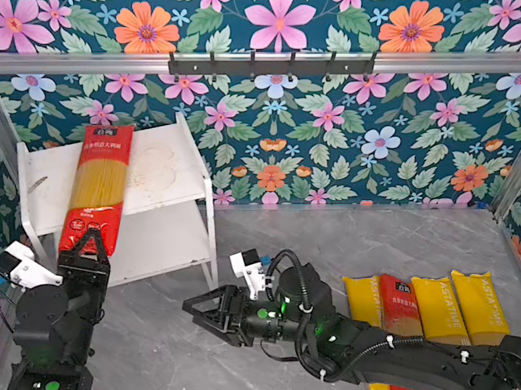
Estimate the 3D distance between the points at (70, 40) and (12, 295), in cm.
59.0
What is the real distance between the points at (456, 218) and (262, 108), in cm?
57.3
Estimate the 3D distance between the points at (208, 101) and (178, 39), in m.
0.147
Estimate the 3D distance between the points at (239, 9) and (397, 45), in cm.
31.5
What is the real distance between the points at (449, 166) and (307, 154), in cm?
34.6
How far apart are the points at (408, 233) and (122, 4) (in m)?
0.800
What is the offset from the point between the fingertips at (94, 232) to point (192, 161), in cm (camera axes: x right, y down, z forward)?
13.7, -12.5, 9.6
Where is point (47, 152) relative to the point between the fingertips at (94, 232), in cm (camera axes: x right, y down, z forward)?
-12.4, -14.6, 12.7
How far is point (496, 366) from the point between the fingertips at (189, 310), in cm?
44.0
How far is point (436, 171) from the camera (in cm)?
119.2
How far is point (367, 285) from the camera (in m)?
1.052
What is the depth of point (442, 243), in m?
1.161
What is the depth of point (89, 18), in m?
0.894
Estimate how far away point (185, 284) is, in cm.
108.6
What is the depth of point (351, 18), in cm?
89.3
